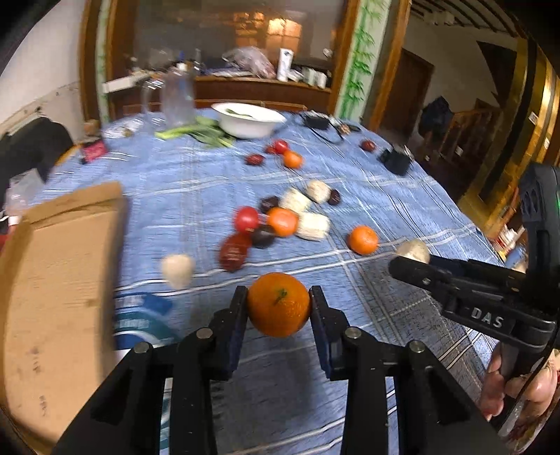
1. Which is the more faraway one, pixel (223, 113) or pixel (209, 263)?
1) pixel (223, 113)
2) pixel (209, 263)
1)
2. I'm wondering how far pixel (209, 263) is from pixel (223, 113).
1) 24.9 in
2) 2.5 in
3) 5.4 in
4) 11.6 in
4)
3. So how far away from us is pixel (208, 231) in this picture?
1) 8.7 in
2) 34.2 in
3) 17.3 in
1)
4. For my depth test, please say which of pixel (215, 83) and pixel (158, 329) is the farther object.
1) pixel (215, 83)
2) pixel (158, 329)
1)
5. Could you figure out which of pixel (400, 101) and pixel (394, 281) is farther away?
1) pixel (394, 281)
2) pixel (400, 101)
2)
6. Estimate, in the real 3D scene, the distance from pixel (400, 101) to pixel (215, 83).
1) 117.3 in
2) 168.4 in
2)
